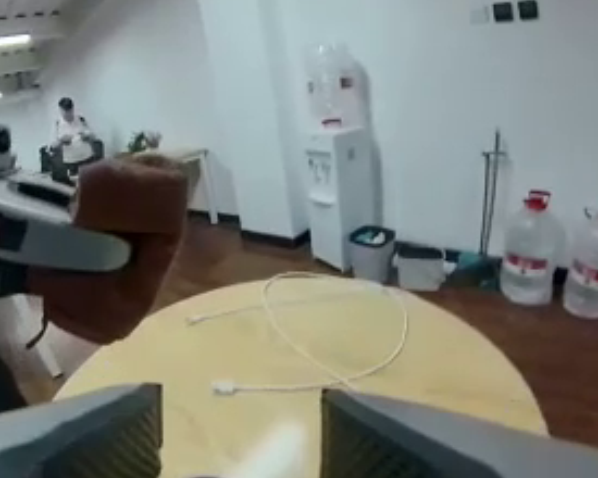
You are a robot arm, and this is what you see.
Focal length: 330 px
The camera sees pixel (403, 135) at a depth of 163 cm.
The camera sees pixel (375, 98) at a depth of 162 cm.
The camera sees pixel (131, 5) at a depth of 223 cm.
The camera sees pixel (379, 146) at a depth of 172 cm.
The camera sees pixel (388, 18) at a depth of 141 cm.
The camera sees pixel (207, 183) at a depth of 252 cm.
